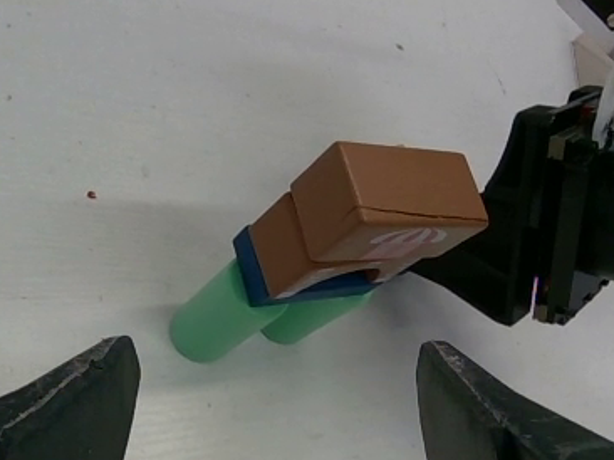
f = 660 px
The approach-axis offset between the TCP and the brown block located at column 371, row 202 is 6.5 centimeters.
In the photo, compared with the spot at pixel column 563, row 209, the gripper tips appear lower.
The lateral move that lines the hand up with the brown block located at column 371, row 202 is 2.8 centimeters to the right.
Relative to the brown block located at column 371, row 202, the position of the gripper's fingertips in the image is lower.
